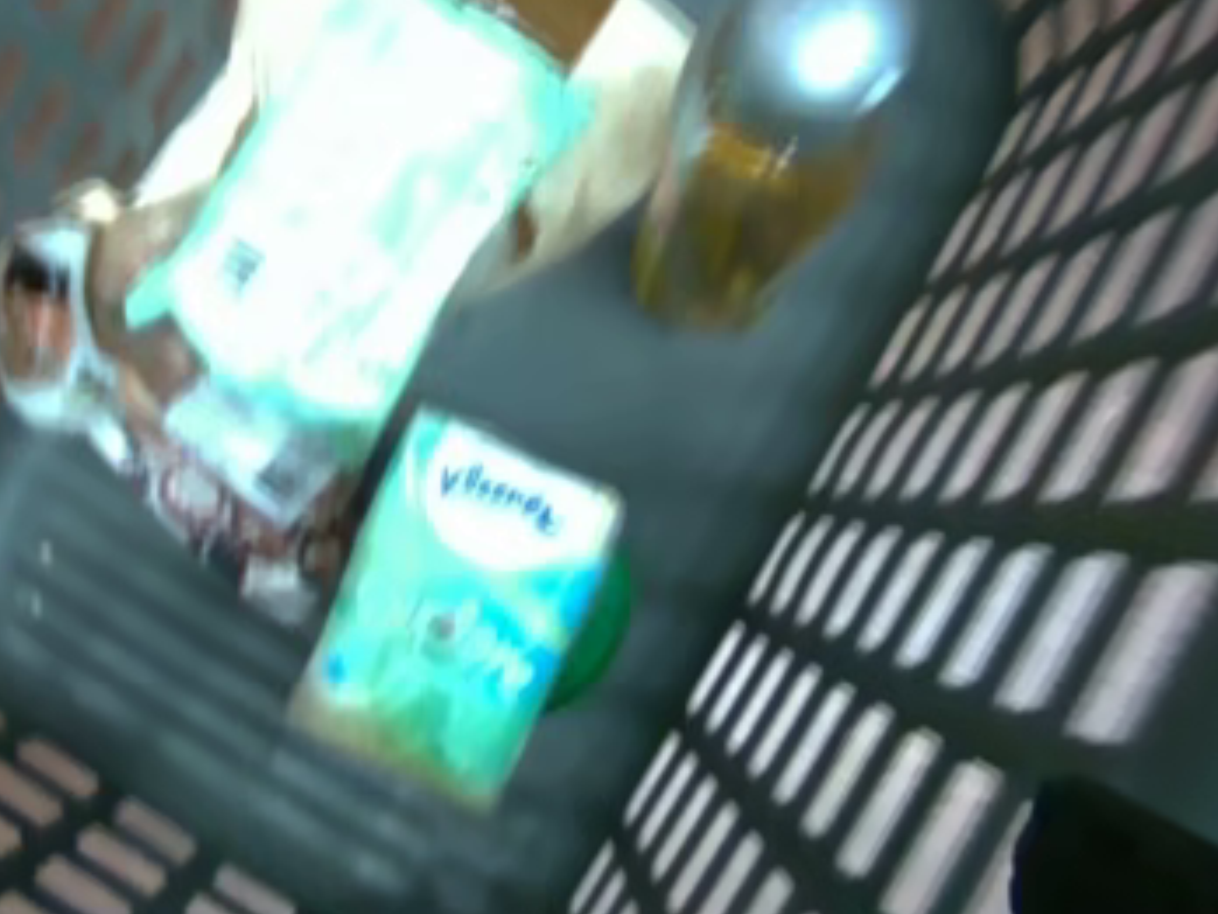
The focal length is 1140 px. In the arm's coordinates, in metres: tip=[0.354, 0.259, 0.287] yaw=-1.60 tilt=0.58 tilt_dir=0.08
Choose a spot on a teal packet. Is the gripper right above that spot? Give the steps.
Teal packet: at (488, 534)
Where the gripper would land: (508, 665)
Offset right in the picture ≈ -0.005 m
Offset up in the picture ≈ 0.028 m
Picture right, in the arm's axes = (cos(yaw), sin(yaw)) = (cos(-1.60), sin(-1.60)) = (-0.029, -1.000)
Picture up, in the arm's axes = (-sin(yaw), cos(yaw)) = (1.000, -0.029)
Move = offset right × picture right + offset up × picture up = -0.005 × (-0.029, -1.000) + 0.028 × (1.000, -0.029) = (0.028, 0.004) m
Target = tip + move = (0.354, 0.259) + (0.028, 0.004) = (0.382, 0.263) m
Distance to move = √(0.028² + 0.004²) = 0.028 m
Lined up (within 0.02 m)? 0.028 ≥ 0.02, so no
